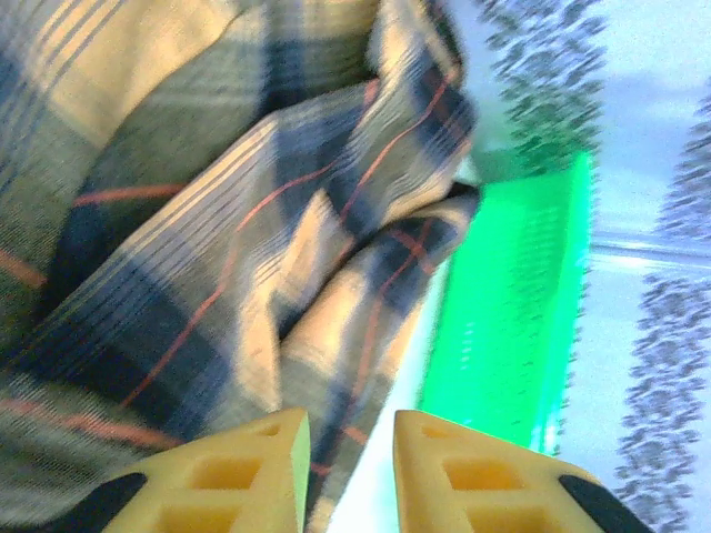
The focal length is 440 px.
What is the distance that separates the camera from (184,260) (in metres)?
0.115

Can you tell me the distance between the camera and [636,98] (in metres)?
0.314

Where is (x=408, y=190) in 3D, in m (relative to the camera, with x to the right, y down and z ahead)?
(0.036, -0.048, 0.263)

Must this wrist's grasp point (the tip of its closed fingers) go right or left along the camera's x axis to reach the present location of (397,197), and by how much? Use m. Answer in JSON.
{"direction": "right", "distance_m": 0.028}

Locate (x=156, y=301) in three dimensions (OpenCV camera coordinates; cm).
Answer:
(-4.8, 0.8, 11.0)

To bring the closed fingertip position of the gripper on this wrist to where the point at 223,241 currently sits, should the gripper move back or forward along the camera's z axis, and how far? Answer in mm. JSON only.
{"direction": "forward", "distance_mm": 34}

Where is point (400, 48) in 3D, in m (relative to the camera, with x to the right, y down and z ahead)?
(0.023, -0.097, 0.190)

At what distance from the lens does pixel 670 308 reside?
0.531 meters

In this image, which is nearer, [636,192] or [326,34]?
[326,34]

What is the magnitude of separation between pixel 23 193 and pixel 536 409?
31.6 centimetres

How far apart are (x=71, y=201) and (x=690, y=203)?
0.533 meters

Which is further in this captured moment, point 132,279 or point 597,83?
point 597,83

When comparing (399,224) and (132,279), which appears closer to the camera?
(132,279)

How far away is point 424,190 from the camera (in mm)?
272

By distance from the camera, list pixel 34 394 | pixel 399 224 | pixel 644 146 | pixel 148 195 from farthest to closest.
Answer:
1. pixel 644 146
2. pixel 399 224
3. pixel 148 195
4. pixel 34 394

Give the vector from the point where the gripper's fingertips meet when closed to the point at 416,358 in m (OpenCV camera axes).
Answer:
(0.055, 0.038, 0.264)

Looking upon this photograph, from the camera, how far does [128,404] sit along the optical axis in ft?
0.355

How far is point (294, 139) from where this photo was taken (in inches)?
5.59

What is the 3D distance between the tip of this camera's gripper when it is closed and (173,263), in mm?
61

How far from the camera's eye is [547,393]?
0.309 metres

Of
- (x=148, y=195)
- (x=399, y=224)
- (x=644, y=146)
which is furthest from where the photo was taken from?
(x=644, y=146)

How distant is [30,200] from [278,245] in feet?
0.279

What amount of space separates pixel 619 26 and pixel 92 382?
322 millimetres

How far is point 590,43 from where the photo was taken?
27.6 centimetres

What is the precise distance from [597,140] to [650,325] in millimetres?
291

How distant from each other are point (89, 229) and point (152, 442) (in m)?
0.058

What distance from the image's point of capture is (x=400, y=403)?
345 millimetres
